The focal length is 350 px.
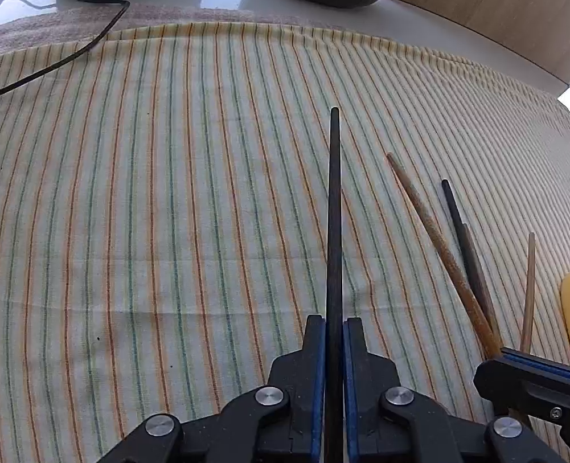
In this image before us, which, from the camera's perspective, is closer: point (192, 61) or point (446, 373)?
point (446, 373)

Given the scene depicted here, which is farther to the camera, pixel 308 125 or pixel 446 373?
pixel 308 125

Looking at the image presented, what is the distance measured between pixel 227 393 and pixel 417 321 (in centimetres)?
9.2

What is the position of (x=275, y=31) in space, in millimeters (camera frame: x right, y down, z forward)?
(-11, -149, 234)

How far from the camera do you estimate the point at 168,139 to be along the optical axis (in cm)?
16.6

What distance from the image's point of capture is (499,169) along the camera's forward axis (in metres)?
0.239

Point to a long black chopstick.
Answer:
(333, 221)

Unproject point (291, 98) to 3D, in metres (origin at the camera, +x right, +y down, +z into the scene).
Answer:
(0.002, -0.081, 0.206)

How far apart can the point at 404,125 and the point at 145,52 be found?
0.590ft

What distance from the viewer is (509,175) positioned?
24.1 centimetres

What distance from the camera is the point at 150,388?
111 mm

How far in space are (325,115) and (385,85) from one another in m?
0.076

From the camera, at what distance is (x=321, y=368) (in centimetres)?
9.7

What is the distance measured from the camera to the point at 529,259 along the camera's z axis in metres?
0.198

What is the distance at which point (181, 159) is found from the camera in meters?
0.162

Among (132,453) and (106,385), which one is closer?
(132,453)

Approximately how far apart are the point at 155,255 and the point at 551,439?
231 mm

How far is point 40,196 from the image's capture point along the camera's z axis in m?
0.131
